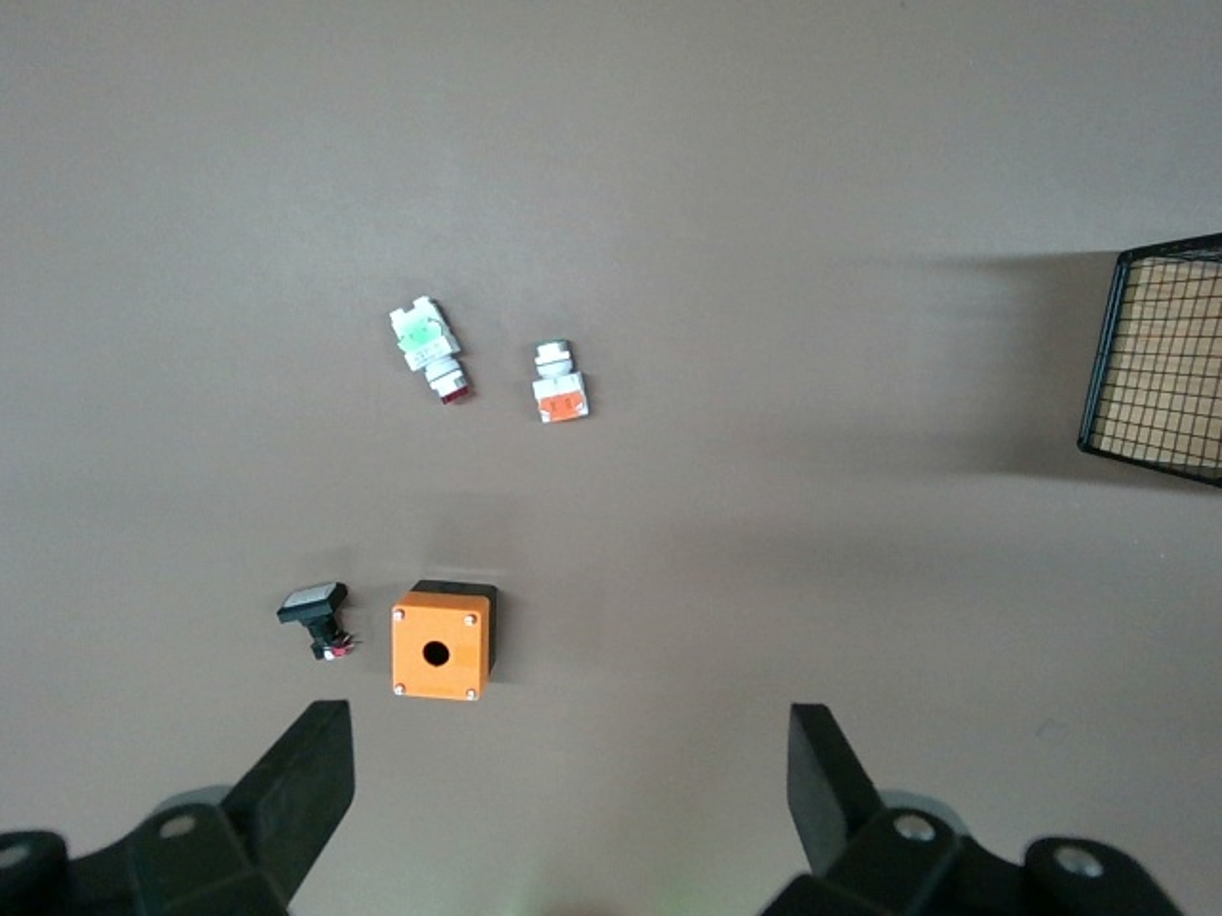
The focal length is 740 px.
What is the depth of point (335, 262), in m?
0.601
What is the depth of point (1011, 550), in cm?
61.3
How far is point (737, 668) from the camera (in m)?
0.645
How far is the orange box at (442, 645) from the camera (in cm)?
59.8
